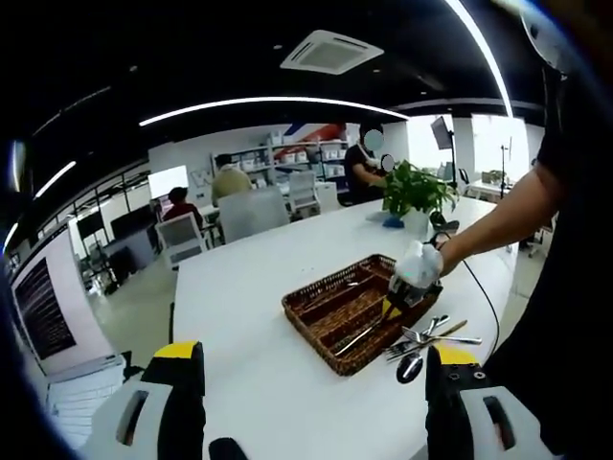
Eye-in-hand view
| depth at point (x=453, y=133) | 153 cm |
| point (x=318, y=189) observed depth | 309 cm |
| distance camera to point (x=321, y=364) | 35 cm |
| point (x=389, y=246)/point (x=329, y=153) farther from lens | point (x=329, y=153) |
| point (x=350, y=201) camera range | 180 cm |
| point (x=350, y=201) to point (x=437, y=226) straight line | 105 cm |
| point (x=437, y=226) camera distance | 84 cm |
